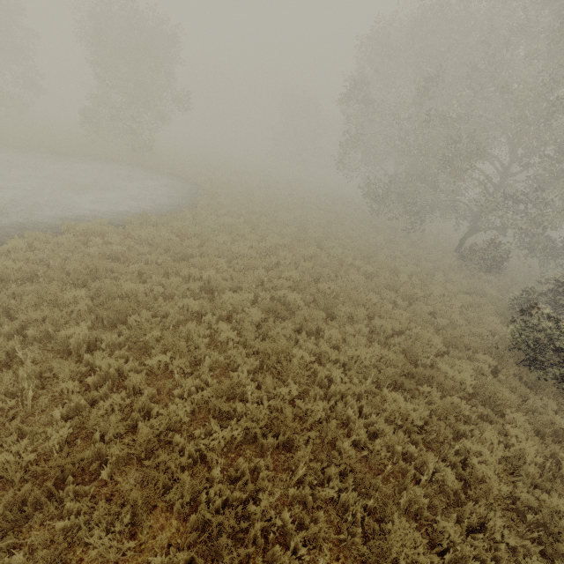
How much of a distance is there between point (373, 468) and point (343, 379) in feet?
6.39

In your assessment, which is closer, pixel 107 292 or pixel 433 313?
pixel 107 292

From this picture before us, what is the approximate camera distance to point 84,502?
370cm

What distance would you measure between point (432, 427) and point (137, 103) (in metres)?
28.3

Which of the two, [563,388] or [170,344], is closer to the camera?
[170,344]

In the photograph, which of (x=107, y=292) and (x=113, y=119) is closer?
(x=107, y=292)

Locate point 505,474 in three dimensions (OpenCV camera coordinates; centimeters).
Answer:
(422, 364, 532)

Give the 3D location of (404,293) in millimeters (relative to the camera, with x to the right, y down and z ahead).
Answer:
(5170, 504, 11945)

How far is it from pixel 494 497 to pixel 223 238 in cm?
1185

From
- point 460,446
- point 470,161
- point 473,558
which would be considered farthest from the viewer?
point 470,161

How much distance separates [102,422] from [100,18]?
1186 inches

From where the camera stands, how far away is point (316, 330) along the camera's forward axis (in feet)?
28.6

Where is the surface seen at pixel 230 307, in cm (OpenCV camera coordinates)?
(-146, 74, 800)

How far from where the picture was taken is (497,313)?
13.3m

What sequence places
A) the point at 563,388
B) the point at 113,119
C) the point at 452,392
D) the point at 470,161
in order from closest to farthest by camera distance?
1. the point at 452,392
2. the point at 563,388
3. the point at 470,161
4. the point at 113,119

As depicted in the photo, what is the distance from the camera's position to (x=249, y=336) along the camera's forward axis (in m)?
7.34

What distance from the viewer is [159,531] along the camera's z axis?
12.0 ft

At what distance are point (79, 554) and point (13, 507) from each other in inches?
38.4

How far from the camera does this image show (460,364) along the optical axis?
8.11m

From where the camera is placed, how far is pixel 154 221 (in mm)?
13039

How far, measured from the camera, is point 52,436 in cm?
405

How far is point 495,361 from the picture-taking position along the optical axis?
29.8 feet
